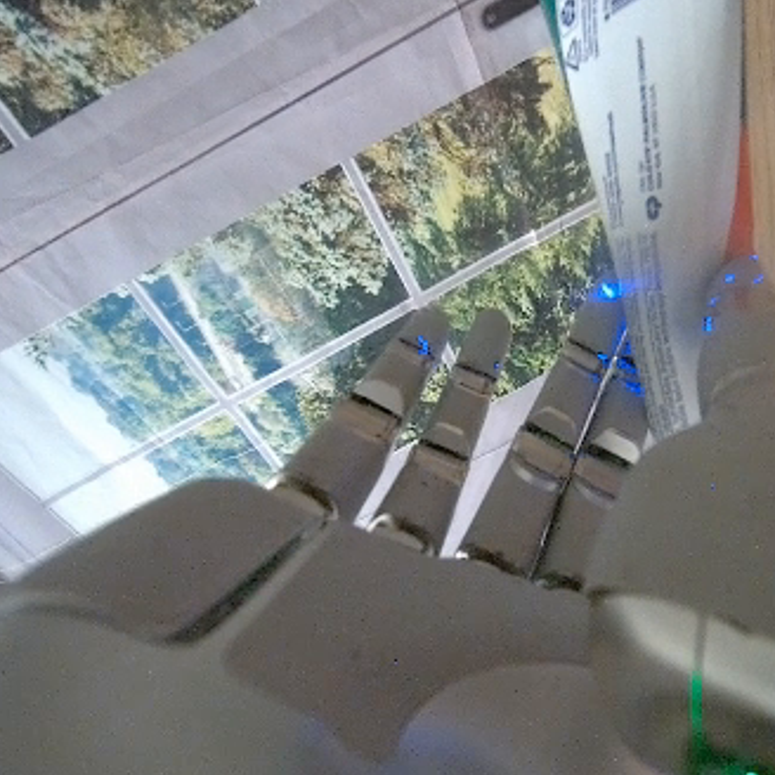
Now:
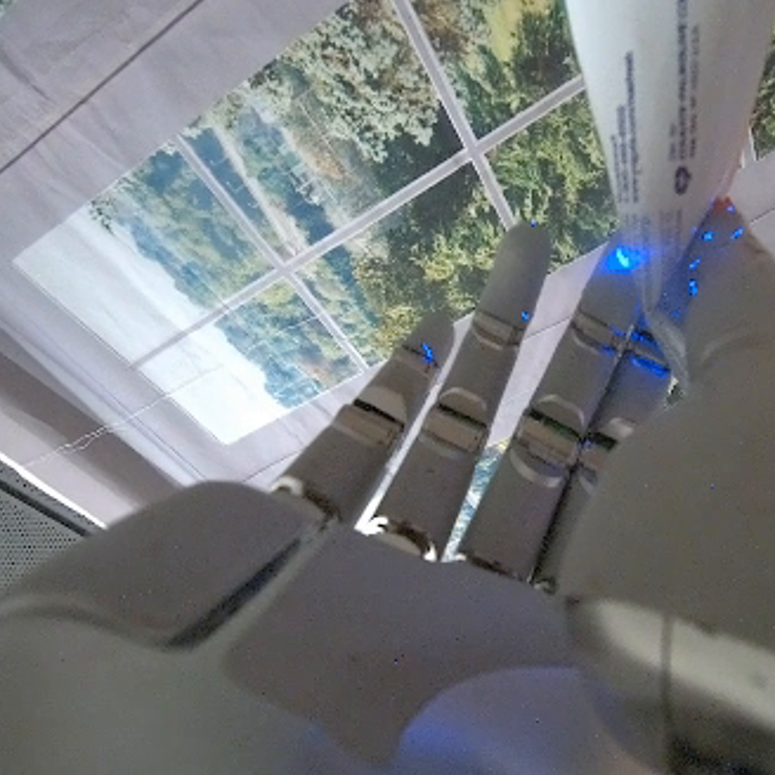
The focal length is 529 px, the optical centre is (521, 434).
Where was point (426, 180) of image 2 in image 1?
[374, 323]
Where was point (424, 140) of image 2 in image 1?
[373, 290]
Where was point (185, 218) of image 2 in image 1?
[128, 355]
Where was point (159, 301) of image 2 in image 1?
[86, 435]
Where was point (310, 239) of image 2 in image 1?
[257, 375]
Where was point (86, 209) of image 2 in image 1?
[21, 345]
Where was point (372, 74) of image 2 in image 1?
[328, 235]
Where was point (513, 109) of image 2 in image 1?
[454, 268]
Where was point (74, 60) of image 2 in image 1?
[37, 213]
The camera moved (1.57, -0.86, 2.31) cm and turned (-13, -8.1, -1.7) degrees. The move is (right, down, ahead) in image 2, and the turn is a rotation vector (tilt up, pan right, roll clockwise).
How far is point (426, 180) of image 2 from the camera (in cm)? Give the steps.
Same point in image 1: (374, 323)
Lens distortion: small, but non-square pixels can throw off triangulation
Depth by eye: about 43.0 cm
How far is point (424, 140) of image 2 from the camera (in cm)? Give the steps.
Same point in image 1: (373, 290)
Lens distortion: small, but non-square pixels can throw off triangulation
Depth by eye: about 41.2 cm
